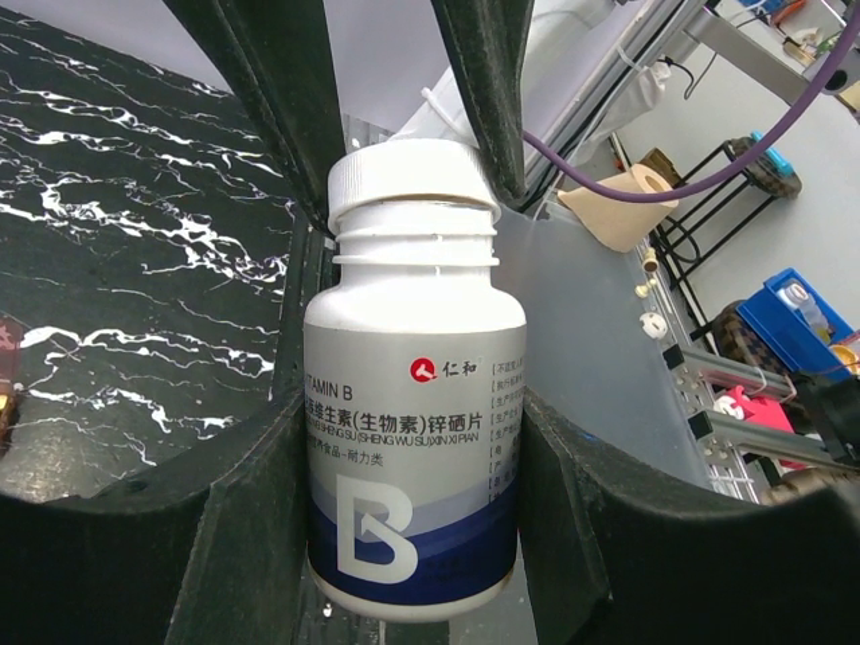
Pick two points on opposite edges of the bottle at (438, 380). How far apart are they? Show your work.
True size ≈ 4.6 cm
Edge pixels: (305, 380), (523, 380)
Apparent size = 523 - 305 = 218 px
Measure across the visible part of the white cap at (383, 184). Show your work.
True size ≈ 3.3 cm
Edge pixels: (329, 189), (484, 176)
Apparent size = √((484 - 329)² + (189 - 176)²) = 156 px
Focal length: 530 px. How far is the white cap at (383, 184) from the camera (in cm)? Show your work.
Distance = focal length × true size / apparent size = 530 × 3.3 / 156 = 11.2 cm
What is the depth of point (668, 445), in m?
0.647
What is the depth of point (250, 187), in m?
0.571
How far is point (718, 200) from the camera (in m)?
2.516
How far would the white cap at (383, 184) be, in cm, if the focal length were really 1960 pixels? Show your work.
Distance = focal length × true size / apparent size = 1960 × 3.3 / 156 = 41.5 cm
